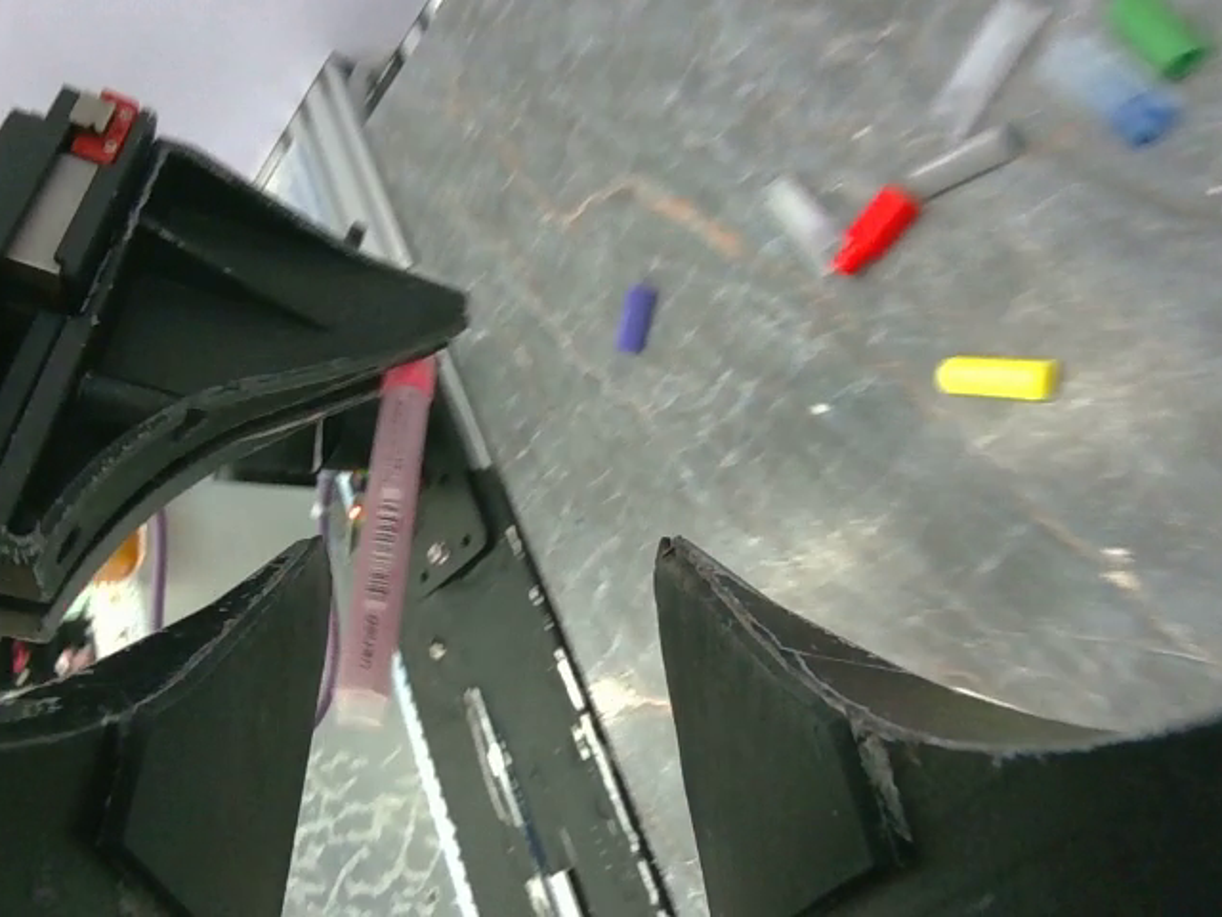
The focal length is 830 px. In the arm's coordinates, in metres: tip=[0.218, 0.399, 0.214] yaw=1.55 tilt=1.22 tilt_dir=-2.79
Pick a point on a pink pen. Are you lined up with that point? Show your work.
Pink pen: pixel (413, 381)
Spot straight below the gripper: (896, 581)
Offset right in the picture ≈ -0.047 m
Offset up in the picture ≈ 0.045 m
Picture right, in the arm's axes = (cos(yaw), sin(yaw)) = (cos(1.55), sin(1.55)) = (0.021, 1.000)
Picture up, in the arm's axes = (-sin(yaw), cos(yaw)) = (-1.000, 0.021)
Move = offset right × picture right + offset up × picture up = -0.047 × (0.021, 1.000) + 0.045 × (-1.000, 0.021) = (-0.046, -0.046) m
Goal = tip + move = (0.218, 0.399) + (-0.046, -0.046) = (0.172, 0.353) m
Distance to move = √((-0.046)² + (-0.046)²) = 0.065 m
Lined up (within 0.02 m)? 0.065 ≥ 0.02, so no
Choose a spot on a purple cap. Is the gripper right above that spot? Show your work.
Purple cap: pixel (644, 295)
Spot straight below the gripper: (896, 581)
Offset right in the picture ≈ -0.099 m
Offset up in the picture ≈ 0.132 m
Picture right, in the arm's axes = (cos(yaw), sin(yaw)) = (cos(1.55), sin(1.55)) = (0.021, 1.000)
Picture up, in the arm's axes = (-sin(yaw), cos(yaw)) = (-1.000, 0.021)
Move = offset right × picture right + offset up × picture up = -0.099 × (0.021, 1.000) + 0.132 × (-1.000, 0.021) = (-0.134, -0.096) m
Goal = tip + move = (0.218, 0.399) + (-0.134, -0.096) = (0.084, 0.303) m
Distance to move = √((-0.134)² + (-0.096)²) = 0.165 m
Lined up (within 0.02 m)? 0.165 ≥ 0.02, so no
